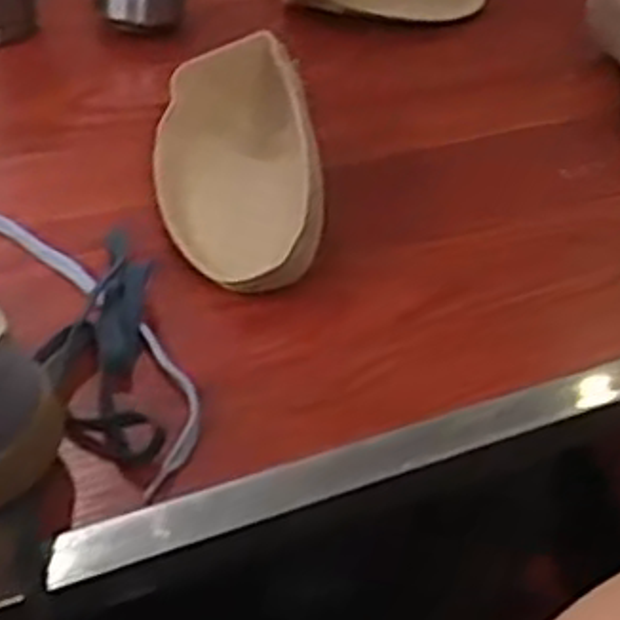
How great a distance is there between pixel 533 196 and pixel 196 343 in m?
0.256

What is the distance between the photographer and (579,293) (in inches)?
23.86

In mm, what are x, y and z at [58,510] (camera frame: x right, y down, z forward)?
(-108, 86, 476)

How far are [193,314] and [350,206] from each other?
0.135m

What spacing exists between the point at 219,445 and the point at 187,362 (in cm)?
6.5

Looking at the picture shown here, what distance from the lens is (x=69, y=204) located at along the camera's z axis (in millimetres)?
657

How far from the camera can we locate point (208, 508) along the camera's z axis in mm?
475

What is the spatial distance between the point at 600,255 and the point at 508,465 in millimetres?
165

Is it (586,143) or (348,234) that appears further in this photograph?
(586,143)

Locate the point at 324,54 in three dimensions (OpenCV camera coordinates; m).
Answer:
(0.010, -0.188, 0.802)

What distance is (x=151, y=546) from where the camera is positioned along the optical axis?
0.456m

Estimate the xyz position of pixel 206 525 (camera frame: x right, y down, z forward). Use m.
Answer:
(-0.044, 0.091, 0.466)

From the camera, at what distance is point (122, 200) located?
0.659m

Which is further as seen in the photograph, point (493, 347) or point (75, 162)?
point (75, 162)

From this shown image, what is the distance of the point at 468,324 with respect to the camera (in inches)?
23.06

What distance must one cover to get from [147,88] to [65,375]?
29.7 cm

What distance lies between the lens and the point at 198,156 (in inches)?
25.92

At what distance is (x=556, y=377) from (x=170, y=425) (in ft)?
0.629

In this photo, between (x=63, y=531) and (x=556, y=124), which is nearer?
(x=63, y=531)

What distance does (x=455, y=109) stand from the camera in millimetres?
756

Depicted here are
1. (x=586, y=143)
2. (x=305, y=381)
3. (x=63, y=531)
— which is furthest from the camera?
(x=586, y=143)

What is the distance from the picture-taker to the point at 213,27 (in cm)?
84.8

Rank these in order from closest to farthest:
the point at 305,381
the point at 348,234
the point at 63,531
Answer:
the point at 63,531 → the point at 305,381 → the point at 348,234
